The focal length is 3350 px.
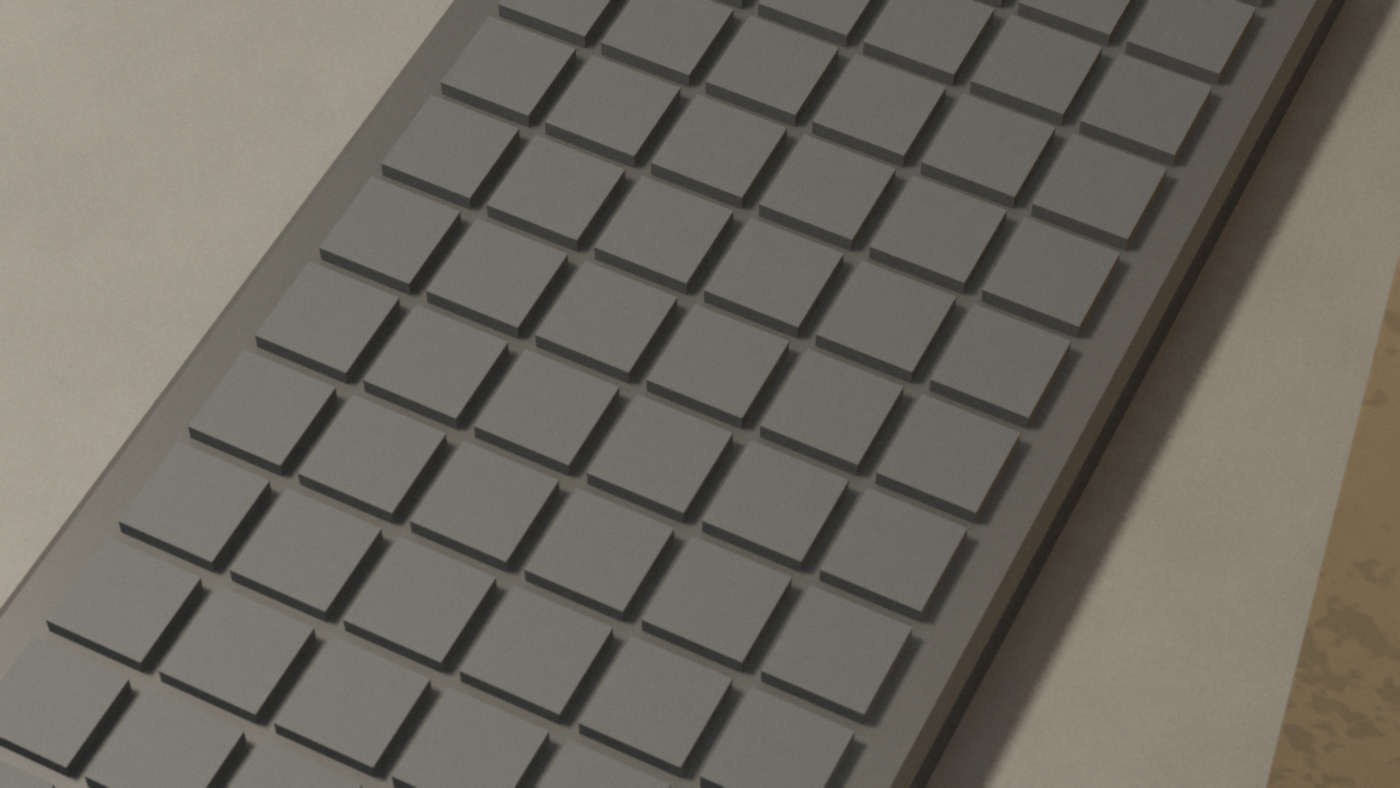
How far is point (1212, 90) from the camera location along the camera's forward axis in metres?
0.538

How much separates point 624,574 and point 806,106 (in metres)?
0.095

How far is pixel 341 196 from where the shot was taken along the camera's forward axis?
527 millimetres

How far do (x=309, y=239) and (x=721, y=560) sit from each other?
0.089 metres

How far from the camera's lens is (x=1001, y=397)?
0.499 meters

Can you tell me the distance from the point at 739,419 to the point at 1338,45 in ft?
0.444

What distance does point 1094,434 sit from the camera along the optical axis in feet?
1.640

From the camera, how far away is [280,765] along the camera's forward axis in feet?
1.518

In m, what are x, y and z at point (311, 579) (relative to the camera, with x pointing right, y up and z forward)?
(-0.056, -0.027, 0.481)

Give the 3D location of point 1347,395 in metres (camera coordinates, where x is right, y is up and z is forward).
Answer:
(0.100, 0.000, 0.519)

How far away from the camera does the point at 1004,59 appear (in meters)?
0.538

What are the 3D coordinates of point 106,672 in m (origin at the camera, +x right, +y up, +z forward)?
(-0.084, -0.039, 0.472)

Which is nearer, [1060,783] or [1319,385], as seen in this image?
[1060,783]

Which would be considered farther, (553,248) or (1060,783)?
(553,248)

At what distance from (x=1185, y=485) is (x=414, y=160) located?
13.0 centimetres

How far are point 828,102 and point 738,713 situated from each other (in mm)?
114

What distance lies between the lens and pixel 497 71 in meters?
0.538

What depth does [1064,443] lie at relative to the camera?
49.7 cm

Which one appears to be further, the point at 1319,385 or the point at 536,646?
the point at 1319,385

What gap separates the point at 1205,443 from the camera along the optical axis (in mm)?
514

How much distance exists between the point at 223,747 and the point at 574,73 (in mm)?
135
